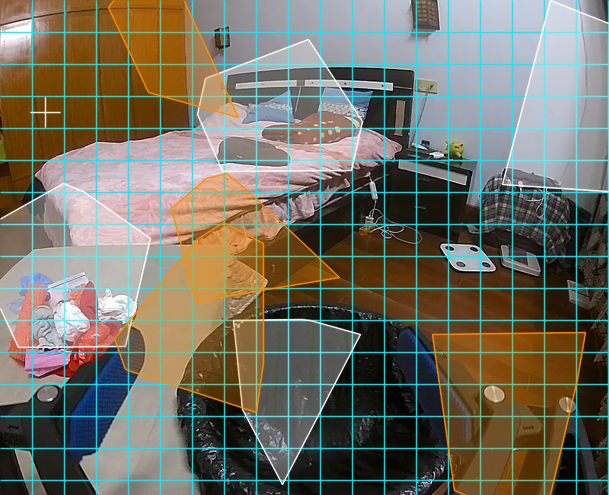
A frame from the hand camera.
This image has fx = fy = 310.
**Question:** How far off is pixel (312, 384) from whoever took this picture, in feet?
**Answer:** 1.5 ft

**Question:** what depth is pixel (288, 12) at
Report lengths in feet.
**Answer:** 7.1 ft

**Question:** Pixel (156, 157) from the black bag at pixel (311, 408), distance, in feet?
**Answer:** 4.7 ft

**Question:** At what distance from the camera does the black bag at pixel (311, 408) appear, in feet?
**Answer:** 1.5 ft

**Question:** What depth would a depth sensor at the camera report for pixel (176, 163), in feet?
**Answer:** 4.2 ft

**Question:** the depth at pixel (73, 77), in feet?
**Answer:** 6.9 ft

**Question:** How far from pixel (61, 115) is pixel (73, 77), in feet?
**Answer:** 1.4 ft

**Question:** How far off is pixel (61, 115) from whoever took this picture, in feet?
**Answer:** 7.1 ft

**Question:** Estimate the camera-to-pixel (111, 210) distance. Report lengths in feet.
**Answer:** 2.6 ft

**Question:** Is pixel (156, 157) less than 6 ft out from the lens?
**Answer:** Yes

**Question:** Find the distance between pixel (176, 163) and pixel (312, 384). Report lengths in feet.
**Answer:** 3.8 ft

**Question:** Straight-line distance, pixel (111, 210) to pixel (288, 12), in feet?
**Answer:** 8.1 ft

